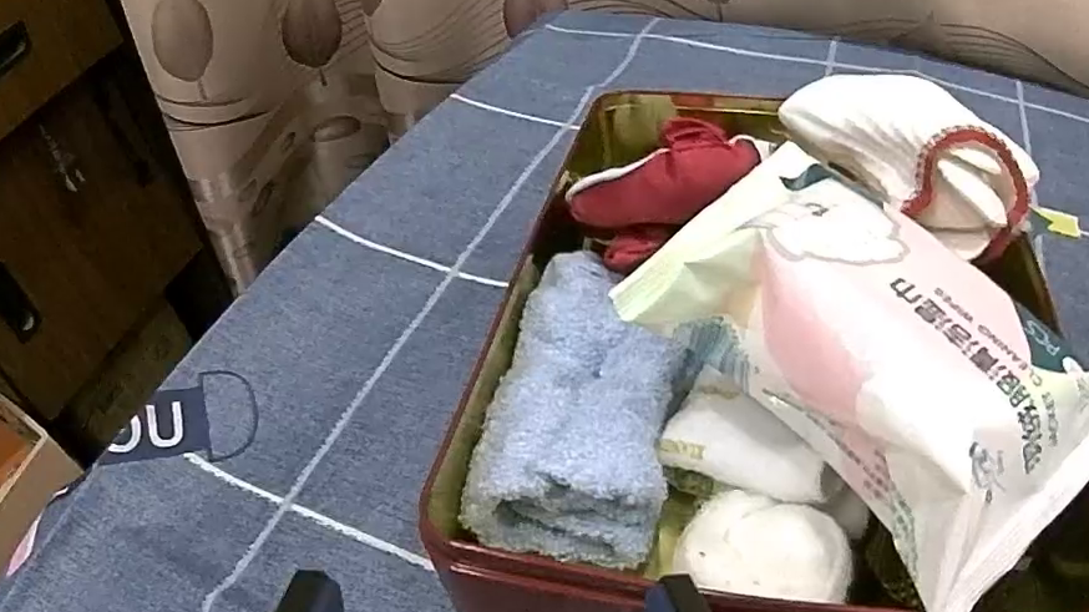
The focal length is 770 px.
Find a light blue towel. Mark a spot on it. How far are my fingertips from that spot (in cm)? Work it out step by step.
Where the fingertips would meet: at (489, 582), depth ≈ 13.1 cm
Light blue towel: at (563, 478), depth ≈ 20.2 cm
Ahead = object depth − fingertip depth = 20.2 − 13.1 = 7.1 cm
Right of the fingertips ≈ 2.0 cm
Down from the fingertips ≈ -1.0 cm
Straight-line distance = √(ahead² + right² + down²) = √(7.1² + 2.0² + (-1.0)²) = 7.4 cm
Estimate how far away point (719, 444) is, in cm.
20.9
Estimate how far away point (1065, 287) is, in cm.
26.4
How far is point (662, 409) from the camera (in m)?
0.226
